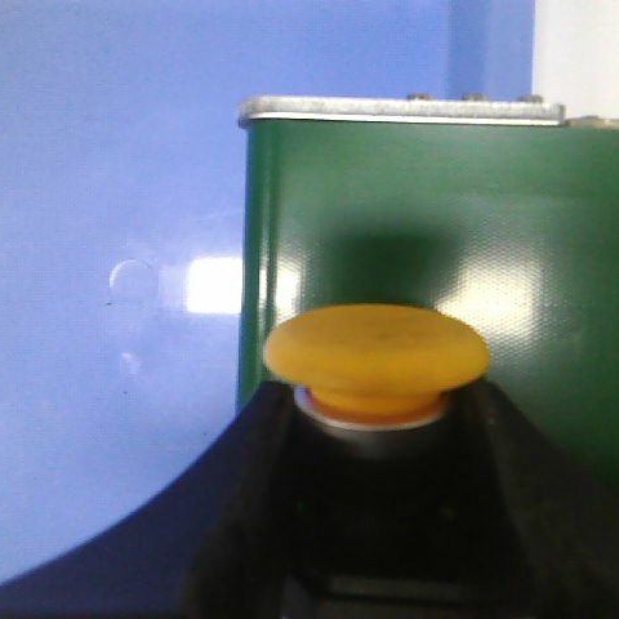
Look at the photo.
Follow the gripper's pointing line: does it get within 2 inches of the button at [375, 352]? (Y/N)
Y
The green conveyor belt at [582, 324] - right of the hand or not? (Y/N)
Y
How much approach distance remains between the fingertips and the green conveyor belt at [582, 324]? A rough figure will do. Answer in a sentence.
Looking down the gripper's axis, the fingertips are behind the green conveyor belt at [582, 324] by 0.04 metres.
